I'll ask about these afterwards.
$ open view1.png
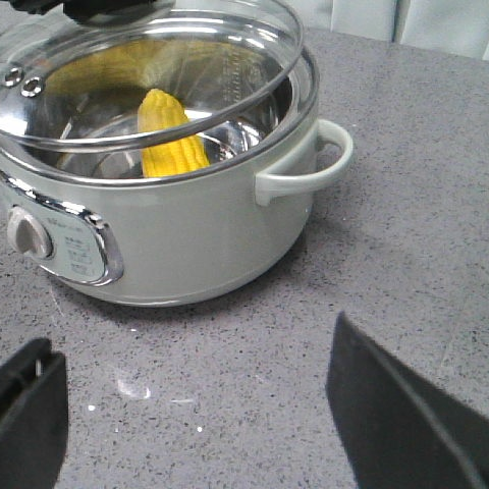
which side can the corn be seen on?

Left.

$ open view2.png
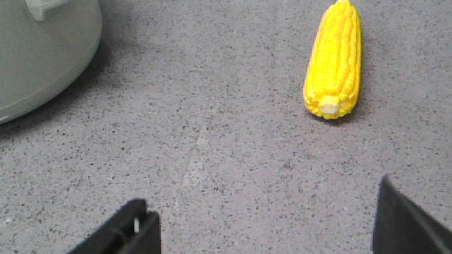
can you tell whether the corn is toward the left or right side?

Right.

